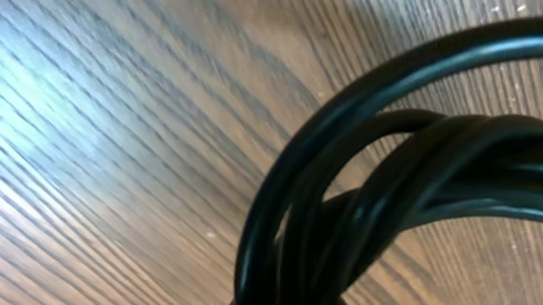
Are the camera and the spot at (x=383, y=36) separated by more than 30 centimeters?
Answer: No.
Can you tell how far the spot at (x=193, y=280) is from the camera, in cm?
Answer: 21.6
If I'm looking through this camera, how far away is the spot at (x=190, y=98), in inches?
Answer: 6.7
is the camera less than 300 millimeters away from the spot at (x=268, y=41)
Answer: Yes.
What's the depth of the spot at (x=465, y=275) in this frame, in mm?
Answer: 231
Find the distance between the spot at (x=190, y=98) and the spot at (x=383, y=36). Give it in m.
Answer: 0.078
